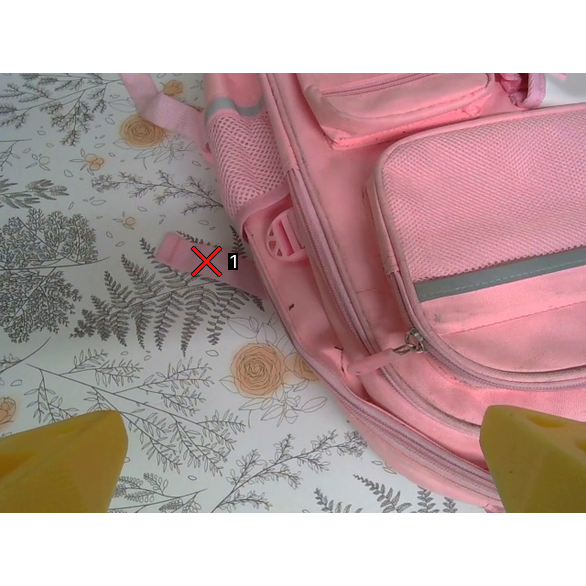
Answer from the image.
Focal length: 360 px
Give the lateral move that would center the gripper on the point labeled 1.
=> 0.074 m to the left
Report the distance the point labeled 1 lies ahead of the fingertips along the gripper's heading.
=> 0.198 m
